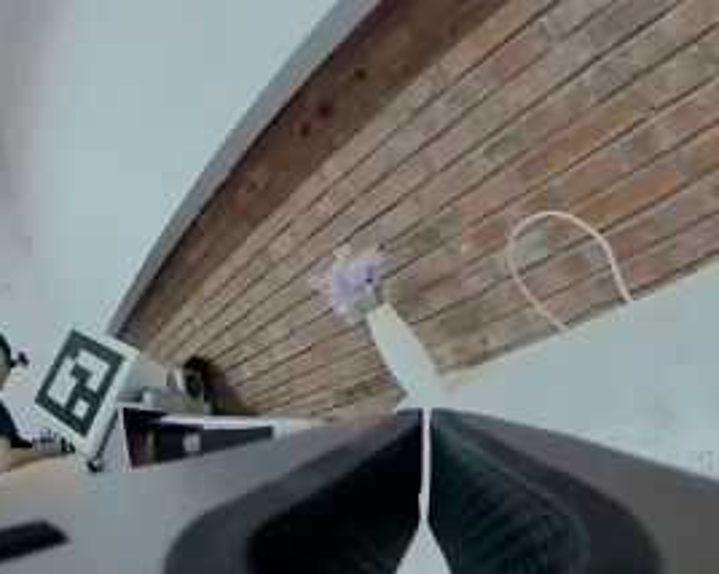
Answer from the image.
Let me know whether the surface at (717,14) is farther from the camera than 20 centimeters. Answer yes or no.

Yes

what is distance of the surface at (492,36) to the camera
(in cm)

Approximately 57.1 centimeters

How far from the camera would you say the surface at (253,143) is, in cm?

Approximately 99.9 centimeters

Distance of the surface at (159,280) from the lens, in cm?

Approximately 157.9 centimeters

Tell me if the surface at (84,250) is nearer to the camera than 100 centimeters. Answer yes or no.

No

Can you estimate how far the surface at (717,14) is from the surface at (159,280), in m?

Approximately 1.823 meters

